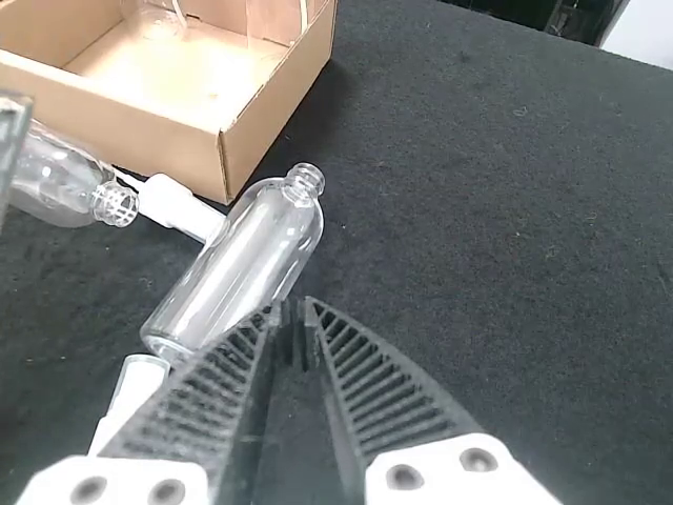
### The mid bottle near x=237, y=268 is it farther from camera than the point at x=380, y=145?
Nope.

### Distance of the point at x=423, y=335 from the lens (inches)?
9.9 inches.

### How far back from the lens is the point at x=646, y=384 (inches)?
9.7 inches.

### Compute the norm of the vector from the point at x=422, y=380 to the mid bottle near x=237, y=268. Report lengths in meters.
0.143 meters.

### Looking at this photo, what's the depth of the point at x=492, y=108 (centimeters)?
36.7 centimeters.

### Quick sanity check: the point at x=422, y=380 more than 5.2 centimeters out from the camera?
Yep.

